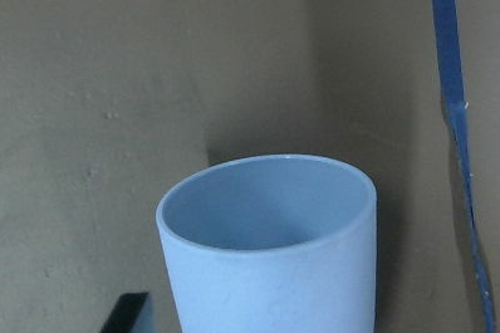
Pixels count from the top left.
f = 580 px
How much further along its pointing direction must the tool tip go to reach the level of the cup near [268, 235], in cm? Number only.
8.7
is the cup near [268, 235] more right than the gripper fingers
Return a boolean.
False
